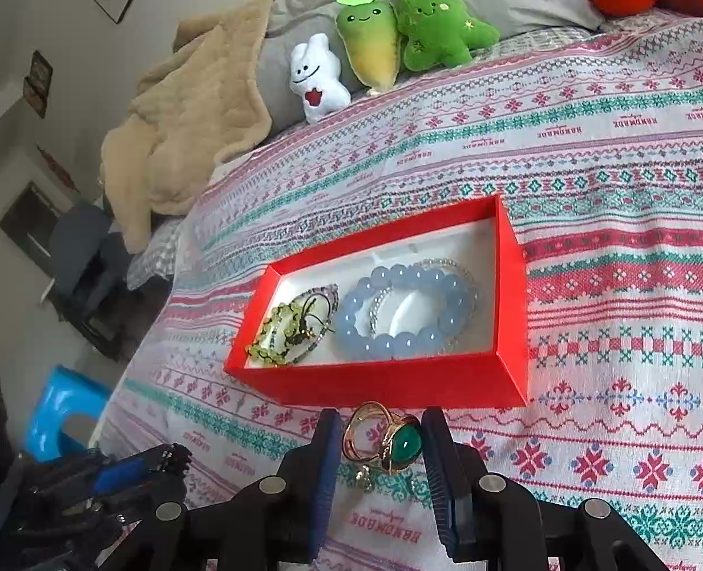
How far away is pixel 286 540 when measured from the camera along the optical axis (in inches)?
2.37

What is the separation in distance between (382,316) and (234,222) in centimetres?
44.8

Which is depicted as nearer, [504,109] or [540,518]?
[540,518]

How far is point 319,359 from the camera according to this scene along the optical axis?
0.195m

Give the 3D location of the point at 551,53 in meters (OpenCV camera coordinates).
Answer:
(0.207, -0.265, 0.278)

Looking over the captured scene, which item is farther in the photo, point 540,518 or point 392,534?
point 392,534

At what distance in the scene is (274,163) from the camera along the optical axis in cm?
53.8

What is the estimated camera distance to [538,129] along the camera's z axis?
0.837 feet

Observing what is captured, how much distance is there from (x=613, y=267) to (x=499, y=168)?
5.49 inches

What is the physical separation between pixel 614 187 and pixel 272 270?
0.835 feet

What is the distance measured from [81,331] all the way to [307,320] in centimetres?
268.8

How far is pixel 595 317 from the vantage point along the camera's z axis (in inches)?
5.64

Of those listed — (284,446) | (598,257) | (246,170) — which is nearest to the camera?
(598,257)

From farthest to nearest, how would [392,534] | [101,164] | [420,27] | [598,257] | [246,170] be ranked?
[101,164] → [246,170] → [420,27] → [598,257] → [392,534]

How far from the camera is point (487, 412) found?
0.154 metres

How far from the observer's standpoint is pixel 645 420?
100mm

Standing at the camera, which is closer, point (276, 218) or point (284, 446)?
point (284, 446)

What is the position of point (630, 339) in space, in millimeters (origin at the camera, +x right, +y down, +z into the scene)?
(126, 20, 122)

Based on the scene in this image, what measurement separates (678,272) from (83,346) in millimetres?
3542

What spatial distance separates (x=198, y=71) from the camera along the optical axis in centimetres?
84.7

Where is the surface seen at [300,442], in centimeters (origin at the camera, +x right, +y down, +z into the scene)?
(-3.5, 10.0, 21.0)

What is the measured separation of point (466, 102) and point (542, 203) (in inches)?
6.97

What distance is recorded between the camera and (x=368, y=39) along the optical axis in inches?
20.06
